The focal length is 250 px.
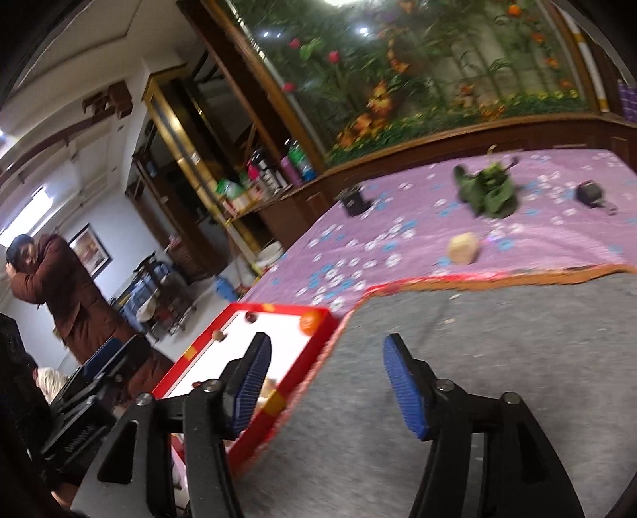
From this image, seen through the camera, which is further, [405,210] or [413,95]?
[413,95]

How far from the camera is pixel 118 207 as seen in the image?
11.884 ft

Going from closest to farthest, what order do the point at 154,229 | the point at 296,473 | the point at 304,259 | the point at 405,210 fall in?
the point at 296,473 → the point at 405,210 → the point at 304,259 → the point at 154,229

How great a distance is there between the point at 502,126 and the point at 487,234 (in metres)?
1.034

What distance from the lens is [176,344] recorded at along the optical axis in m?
2.542

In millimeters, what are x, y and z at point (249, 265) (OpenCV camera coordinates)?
(-803, -93, 2509)

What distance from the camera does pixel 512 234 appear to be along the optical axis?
261 millimetres

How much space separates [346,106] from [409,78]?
0.423 meters

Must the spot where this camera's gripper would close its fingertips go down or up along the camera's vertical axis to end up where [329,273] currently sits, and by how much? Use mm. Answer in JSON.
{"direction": "up", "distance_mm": 37}

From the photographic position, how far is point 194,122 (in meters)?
1.800

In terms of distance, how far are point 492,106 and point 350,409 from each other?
141.3 centimetres

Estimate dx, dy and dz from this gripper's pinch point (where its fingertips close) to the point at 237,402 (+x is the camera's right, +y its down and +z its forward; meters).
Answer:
(-0.029, 0.004, -0.062)

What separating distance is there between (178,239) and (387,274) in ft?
14.731

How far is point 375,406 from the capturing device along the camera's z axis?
192 millimetres

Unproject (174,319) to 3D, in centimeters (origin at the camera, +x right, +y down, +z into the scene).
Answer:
(-201.8, 61.2, 279.4)

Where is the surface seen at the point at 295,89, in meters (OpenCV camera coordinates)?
(-0.192, -1.193, 1.243)

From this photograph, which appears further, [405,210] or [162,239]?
[162,239]

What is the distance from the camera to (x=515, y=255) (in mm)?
234

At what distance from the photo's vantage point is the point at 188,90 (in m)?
1.651

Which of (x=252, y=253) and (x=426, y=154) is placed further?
(x=252, y=253)

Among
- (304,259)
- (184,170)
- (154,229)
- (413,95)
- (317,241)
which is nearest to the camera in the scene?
(304,259)

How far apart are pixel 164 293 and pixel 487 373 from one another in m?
3.408

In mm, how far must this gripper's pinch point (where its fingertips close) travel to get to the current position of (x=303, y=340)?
194

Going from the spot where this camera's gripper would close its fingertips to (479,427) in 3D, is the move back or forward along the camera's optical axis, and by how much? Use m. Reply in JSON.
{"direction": "back", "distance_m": 0.075}

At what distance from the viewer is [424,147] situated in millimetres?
1099

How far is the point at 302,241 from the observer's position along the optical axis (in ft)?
2.022

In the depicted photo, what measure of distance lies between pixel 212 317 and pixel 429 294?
108.03 inches
